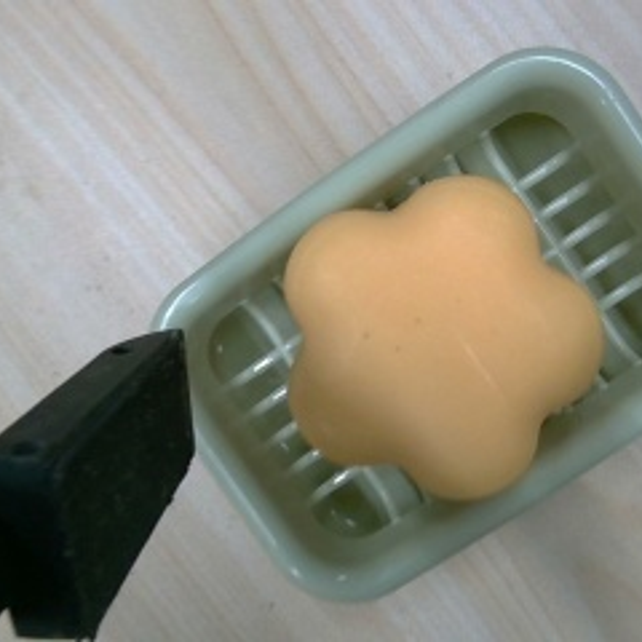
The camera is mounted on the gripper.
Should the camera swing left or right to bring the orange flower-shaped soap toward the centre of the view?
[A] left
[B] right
B
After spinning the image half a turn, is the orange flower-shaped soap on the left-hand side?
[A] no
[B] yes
B
